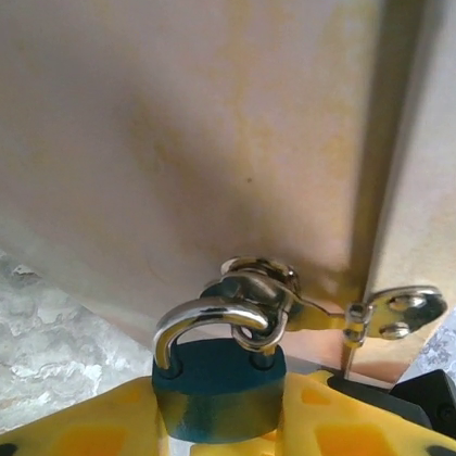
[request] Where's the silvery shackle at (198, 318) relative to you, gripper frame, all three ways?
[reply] Left by 0.4 centimetres, up by 2.8 centimetres, back by 0.8 centimetres
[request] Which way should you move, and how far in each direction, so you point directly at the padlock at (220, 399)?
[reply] Right by 0.0 centimetres, up by 1.2 centimetres
